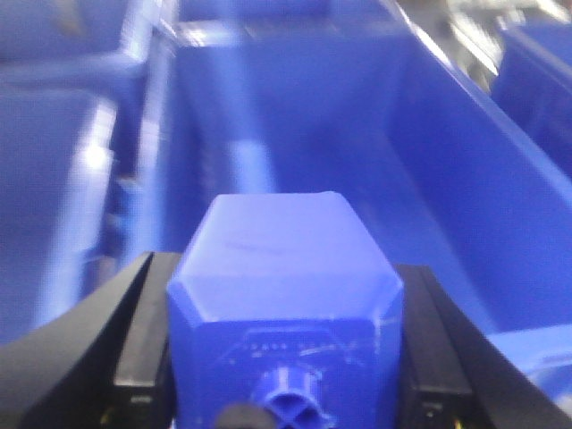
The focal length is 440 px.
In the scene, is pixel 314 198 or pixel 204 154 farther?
pixel 204 154

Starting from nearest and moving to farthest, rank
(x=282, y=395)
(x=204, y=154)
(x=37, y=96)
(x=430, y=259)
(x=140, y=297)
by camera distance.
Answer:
(x=282, y=395) → (x=140, y=297) → (x=37, y=96) → (x=430, y=259) → (x=204, y=154)

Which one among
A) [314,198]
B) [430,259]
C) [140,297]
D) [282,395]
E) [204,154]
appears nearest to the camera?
[282,395]

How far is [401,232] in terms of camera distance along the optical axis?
1.788 feet

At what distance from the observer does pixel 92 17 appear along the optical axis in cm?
70.9

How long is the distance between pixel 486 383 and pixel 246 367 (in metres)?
0.04

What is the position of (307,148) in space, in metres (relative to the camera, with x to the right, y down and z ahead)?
(0.047, -0.071, 0.671)

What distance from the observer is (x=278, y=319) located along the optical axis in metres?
0.07

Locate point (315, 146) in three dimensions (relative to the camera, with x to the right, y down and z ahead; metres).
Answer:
(0.061, -0.075, 0.675)

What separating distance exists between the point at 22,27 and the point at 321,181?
53.6 centimetres

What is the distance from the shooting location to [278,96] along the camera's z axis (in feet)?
2.06

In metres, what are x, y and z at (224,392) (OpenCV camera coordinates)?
(-0.009, 0.034, 0.076)

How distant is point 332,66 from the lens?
0.61m

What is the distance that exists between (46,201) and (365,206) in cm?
39.9

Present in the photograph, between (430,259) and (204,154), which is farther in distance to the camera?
(204,154)

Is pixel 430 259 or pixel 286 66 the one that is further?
pixel 286 66

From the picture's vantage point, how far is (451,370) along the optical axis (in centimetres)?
7.5

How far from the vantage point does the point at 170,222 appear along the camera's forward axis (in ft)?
1.21

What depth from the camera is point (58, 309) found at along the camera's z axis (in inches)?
11.02

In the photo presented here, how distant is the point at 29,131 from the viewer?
19.04 inches

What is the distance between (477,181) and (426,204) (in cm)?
11.5

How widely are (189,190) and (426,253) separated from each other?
29.1 centimetres

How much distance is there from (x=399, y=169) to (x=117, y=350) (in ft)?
1.95
